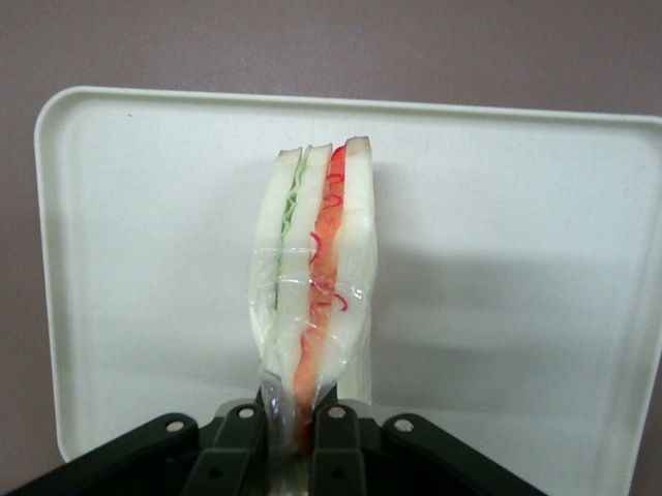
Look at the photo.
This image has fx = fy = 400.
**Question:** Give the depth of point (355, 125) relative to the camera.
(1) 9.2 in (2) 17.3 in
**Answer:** (1) 9.2 in

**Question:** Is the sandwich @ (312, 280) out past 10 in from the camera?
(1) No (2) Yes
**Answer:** (1) No

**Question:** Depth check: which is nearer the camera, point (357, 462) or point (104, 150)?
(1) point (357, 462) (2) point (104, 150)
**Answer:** (1) point (357, 462)

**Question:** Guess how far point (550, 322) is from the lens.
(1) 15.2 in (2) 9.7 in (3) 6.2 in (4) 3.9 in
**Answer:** (2) 9.7 in

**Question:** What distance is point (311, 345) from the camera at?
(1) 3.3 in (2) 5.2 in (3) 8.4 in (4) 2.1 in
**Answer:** (2) 5.2 in

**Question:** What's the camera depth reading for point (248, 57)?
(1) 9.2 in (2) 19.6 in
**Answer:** (1) 9.2 in

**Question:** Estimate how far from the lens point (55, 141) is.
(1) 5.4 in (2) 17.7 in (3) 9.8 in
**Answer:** (3) 9.8 in

